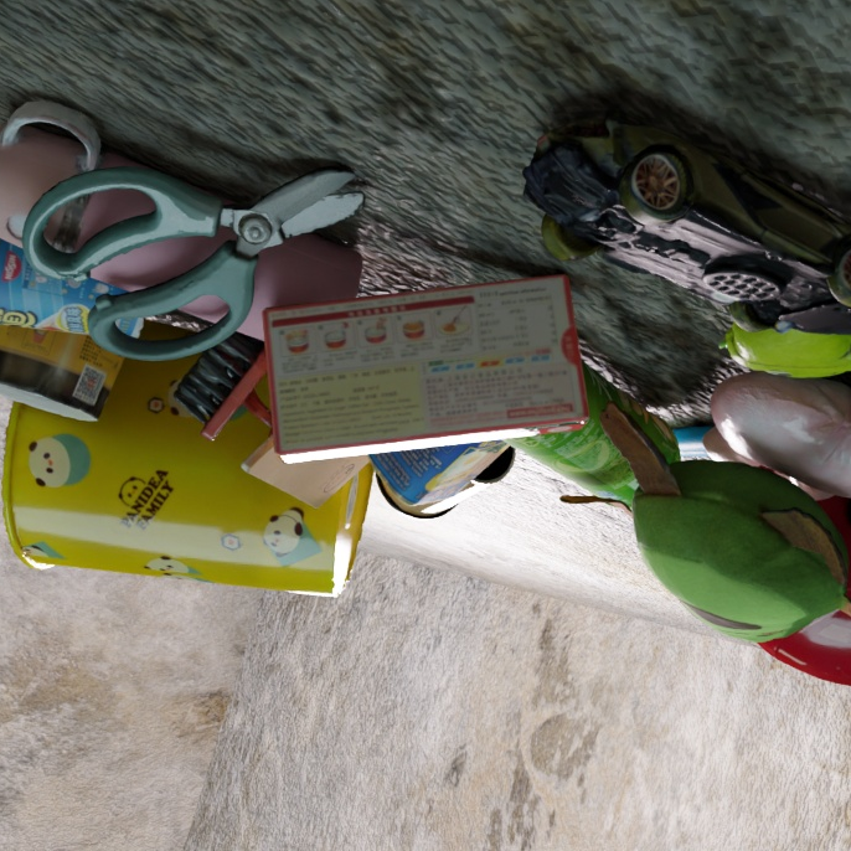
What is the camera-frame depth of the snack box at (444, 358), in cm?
57.3
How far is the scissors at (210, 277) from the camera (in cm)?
56.0
